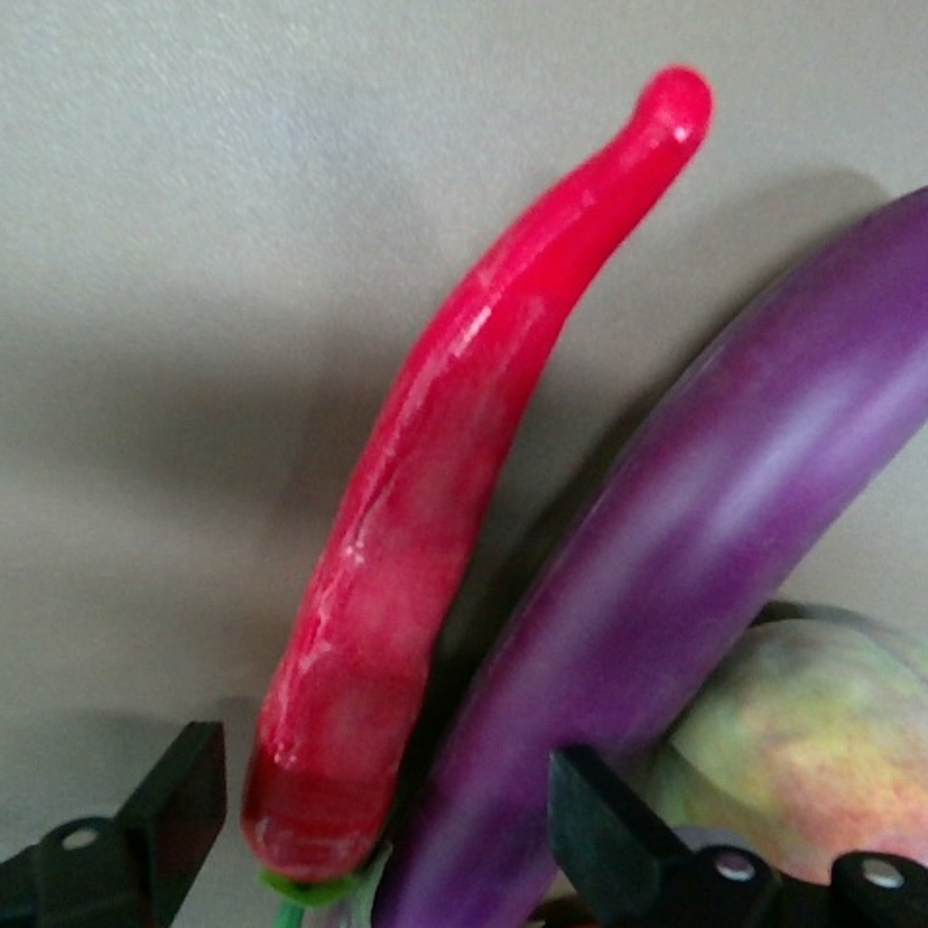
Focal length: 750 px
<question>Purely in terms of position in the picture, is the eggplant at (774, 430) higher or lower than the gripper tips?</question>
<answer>In the picture, the eggplant at (774, 430) appears higher than the gripper tips.</answer>
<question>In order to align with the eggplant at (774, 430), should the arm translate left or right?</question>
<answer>My answer: right.</answer>
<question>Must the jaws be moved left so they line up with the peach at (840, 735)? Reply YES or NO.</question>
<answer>NO.</answer>
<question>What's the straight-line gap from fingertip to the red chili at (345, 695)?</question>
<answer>The fingertips are 3.1 cm from the red chili at (345, 695).</answer>
